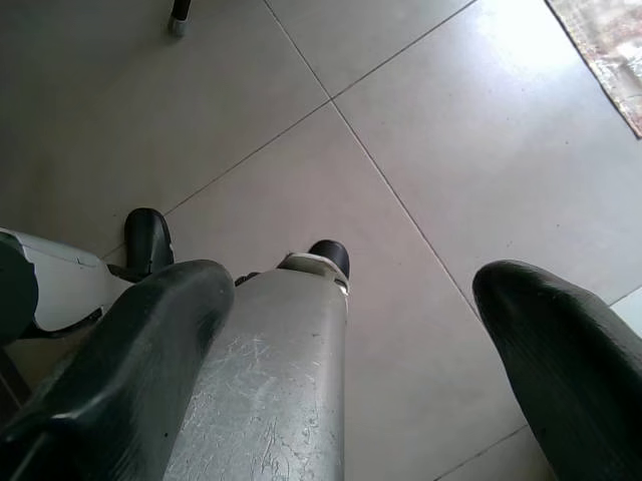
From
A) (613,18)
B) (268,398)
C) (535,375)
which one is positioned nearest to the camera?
(535,375)

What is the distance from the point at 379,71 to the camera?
61.9 cm

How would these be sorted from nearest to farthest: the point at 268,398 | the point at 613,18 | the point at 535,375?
the point at 535,375 → the point at 268,398 → the point at 613,18

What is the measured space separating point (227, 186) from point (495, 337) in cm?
58.2

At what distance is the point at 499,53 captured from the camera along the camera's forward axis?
0.608 meters

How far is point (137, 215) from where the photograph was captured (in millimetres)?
629

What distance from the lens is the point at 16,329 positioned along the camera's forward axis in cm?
28.2

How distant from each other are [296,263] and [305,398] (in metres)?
0.156

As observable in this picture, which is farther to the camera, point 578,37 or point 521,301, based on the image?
point 578,37

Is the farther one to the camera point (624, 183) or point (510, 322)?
point (624, 183)

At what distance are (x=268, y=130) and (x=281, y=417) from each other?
572 mm

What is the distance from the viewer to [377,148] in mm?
625

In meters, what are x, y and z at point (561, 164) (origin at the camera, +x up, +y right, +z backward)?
(0.104, 0.366, -0.609)

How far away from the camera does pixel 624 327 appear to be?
66 mm

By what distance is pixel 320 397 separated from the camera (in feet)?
0.406

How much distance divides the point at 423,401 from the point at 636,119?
53.1cm

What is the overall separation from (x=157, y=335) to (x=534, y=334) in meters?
0.068

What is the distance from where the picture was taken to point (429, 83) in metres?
0.615

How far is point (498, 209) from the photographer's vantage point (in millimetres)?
619

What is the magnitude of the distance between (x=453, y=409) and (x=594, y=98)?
0.519m

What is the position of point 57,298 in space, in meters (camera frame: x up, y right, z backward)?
(-0.051, -0.208, -0.324)

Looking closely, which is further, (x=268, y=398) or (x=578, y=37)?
(x=578, y=37)

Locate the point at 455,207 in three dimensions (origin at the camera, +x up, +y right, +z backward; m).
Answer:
(0.040, 0.211, -0.623)
